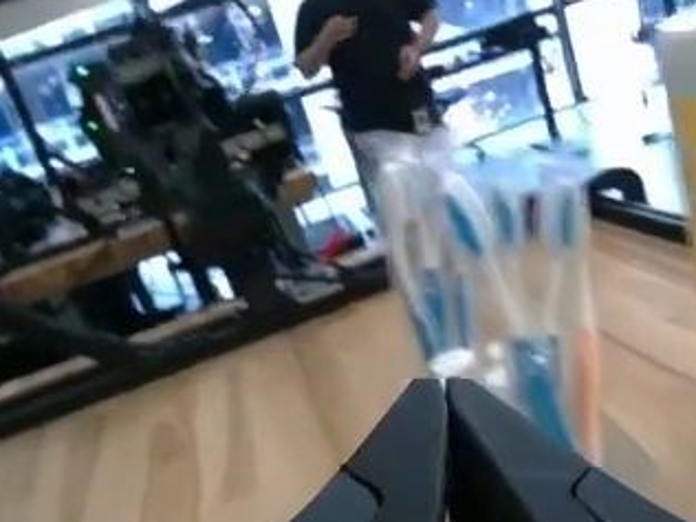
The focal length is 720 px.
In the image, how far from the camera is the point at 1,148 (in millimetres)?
3490

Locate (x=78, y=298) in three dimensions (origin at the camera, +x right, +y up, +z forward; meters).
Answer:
(-0.626, -0.088, 1.701)

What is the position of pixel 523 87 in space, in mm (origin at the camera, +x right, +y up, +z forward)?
(1141, 1128, 4652)

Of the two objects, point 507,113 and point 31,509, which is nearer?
point 31,509

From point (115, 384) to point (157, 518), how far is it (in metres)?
0.274

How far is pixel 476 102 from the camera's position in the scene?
464.1 centimetres

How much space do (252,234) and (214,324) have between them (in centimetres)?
11.9

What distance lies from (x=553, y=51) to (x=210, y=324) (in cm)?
448.9

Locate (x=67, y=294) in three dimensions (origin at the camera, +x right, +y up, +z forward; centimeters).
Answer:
(-64.0, -7.7, 167.3)

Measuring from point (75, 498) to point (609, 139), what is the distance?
4161 millimetres

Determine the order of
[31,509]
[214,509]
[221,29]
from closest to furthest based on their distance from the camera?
[214,509] < [31,509] < [221,29]

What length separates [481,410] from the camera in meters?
0.091

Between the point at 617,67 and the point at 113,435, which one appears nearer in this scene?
the point at 113,435

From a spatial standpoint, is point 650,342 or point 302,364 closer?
point 650,342

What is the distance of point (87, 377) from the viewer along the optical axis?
2.409 ft

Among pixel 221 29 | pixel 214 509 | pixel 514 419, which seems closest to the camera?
pixel 514 419

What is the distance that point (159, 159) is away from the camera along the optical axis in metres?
0.558

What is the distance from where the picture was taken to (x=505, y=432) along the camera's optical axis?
0.084 meters

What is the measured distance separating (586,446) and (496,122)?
4.600 meters

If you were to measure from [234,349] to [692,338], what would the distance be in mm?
441

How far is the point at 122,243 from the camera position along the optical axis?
5.499ft

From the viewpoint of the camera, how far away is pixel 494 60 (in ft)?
15.027

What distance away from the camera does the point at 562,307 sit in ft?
0.930
